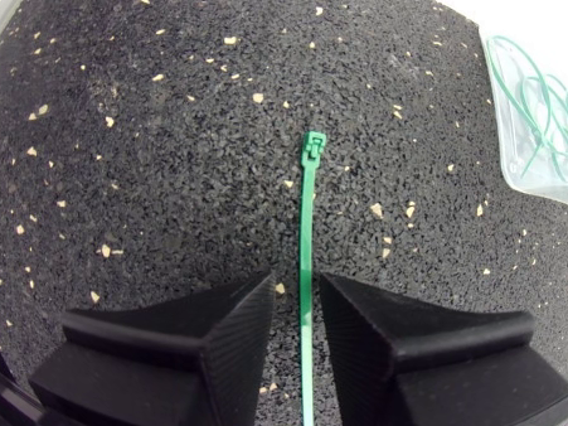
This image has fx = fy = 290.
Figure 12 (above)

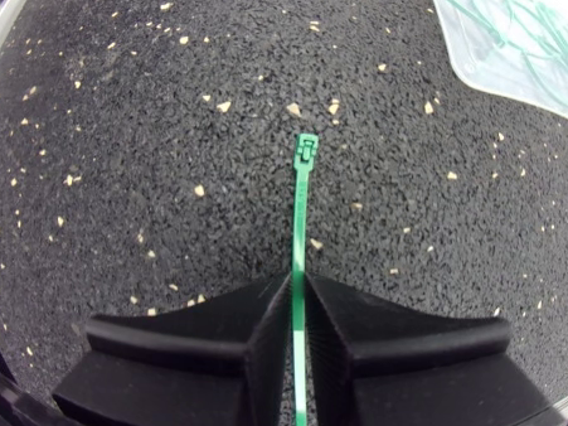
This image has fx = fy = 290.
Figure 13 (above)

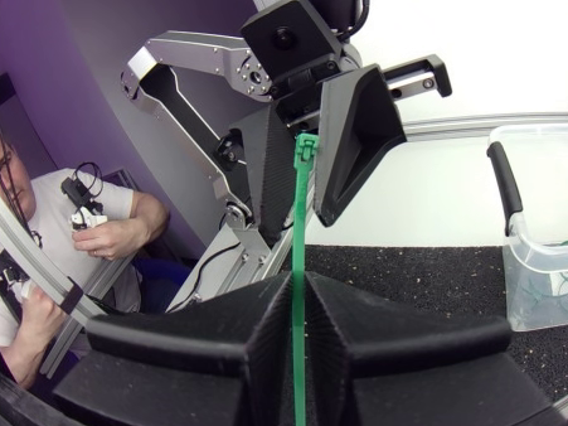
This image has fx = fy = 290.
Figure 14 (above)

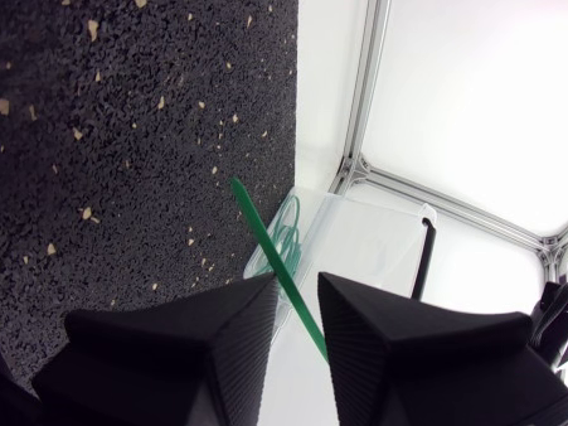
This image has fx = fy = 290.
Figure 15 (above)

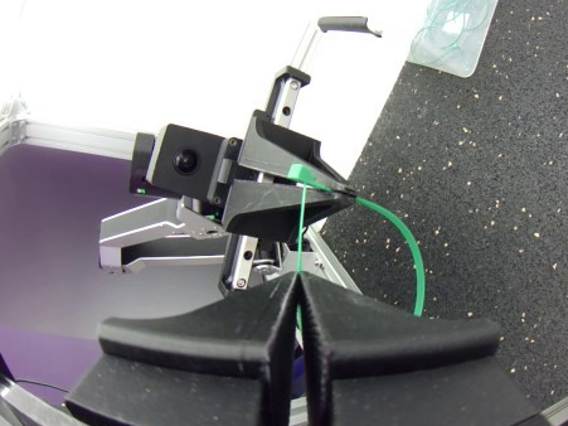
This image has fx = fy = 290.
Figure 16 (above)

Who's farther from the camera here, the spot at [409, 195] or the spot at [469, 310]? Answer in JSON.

{"value": "spot at [409, 195]"}

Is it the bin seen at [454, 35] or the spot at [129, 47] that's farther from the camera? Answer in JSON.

{"value": "spot at [129, 47]"}

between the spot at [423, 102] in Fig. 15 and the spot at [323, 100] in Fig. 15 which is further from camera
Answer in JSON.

{"value": "spot at [423, 102] in Fig. 15"}

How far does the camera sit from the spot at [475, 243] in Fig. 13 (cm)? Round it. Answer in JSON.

{"value_cm": 12}

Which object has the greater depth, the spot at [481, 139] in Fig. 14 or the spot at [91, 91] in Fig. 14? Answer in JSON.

{"value": "spot at [91, 91] in Fig. 14"}

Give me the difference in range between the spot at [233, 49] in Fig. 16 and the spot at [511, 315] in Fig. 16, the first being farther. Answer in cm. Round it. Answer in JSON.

{"value_cm": 42}

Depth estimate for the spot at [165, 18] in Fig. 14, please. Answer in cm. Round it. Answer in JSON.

{"value_cm": 121}

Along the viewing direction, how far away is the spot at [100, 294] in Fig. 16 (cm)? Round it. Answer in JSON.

{"value_cm": 120}

